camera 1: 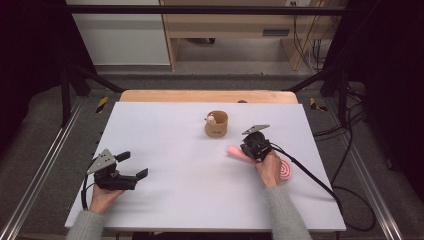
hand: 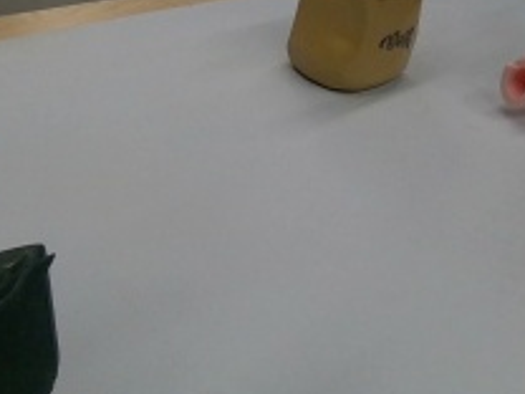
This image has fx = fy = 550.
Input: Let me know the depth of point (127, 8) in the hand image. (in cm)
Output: Estimated at 44.9cm.
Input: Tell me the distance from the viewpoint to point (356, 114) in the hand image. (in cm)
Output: Depth: 33.4cm.
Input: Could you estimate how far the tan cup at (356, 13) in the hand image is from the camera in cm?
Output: That's 32.6cm.
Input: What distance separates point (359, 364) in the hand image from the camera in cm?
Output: Roughly 18.7cm.
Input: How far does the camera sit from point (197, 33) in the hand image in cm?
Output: I'd say 41.2cm.
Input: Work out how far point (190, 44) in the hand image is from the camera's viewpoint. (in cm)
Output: Close to 39.3cm.
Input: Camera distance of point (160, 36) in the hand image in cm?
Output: Roughly 39.9cm.
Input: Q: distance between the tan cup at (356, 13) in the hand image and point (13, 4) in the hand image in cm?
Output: About 204.0cm.
